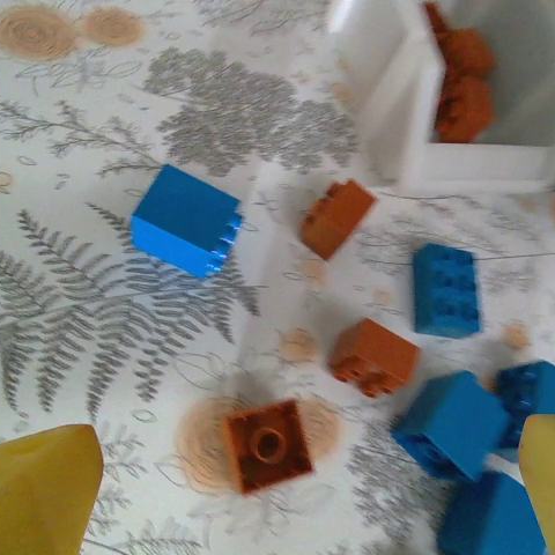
Prompt: With 12 o'clock as straight ahead, which is closer to the direction of the blue brick @ [185, 224] for a viewer at the camera looking where it looks: 3 o'clock or 9 o'clock?
Response: 9 o'clock

Prompt: To grab the blue brick @ [185, 224], should the gripper move toward the left or right side of the image?
Response: Left

